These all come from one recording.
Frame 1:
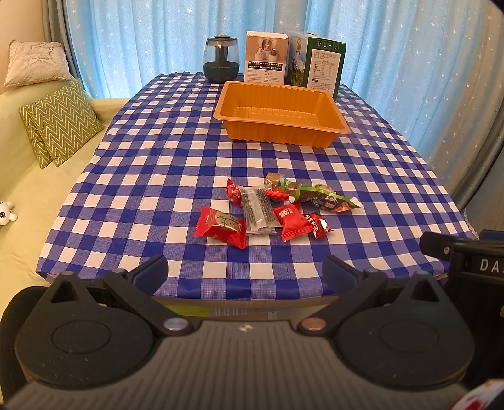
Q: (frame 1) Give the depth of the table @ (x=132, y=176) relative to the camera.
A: around 39.3 centimeters
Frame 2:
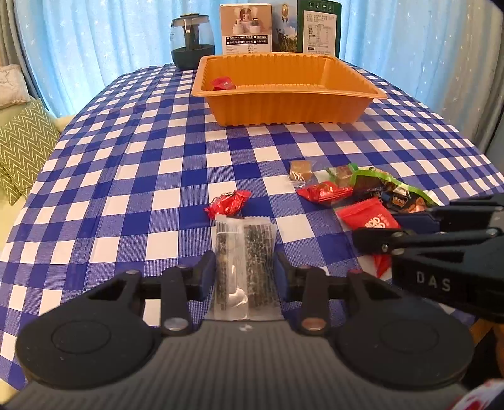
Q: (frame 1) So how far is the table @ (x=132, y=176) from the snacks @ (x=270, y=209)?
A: around 25.5 centimeters
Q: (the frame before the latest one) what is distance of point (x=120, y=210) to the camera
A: around 33.7 centimeters
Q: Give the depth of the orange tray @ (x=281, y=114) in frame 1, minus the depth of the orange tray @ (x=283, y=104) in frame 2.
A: 28.7 centimeters
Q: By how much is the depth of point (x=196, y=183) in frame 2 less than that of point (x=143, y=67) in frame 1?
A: 79.2 centimeters
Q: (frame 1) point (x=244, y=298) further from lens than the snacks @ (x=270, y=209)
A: no
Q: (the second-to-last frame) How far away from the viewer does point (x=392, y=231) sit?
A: around 33.1 centimeters
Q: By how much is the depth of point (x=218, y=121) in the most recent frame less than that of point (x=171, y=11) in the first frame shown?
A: 49.1 centimeters
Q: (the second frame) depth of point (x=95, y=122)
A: around 36.7 centimeters
